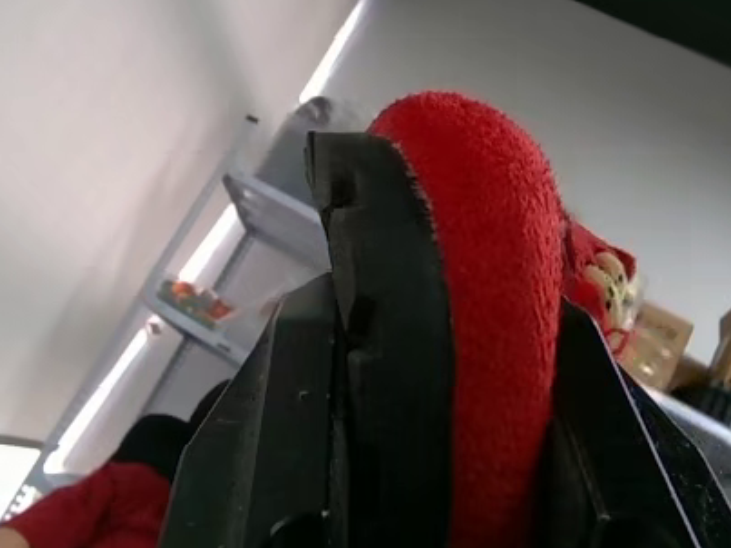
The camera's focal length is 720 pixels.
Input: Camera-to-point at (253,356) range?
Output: 75mm
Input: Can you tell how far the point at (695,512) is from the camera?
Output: 61mm
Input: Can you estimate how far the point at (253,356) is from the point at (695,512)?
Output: 43mm
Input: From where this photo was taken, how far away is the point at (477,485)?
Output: 66mm
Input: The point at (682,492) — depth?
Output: 62mm
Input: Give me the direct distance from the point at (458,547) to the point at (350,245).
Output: 30mm
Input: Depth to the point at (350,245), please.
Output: 71mm
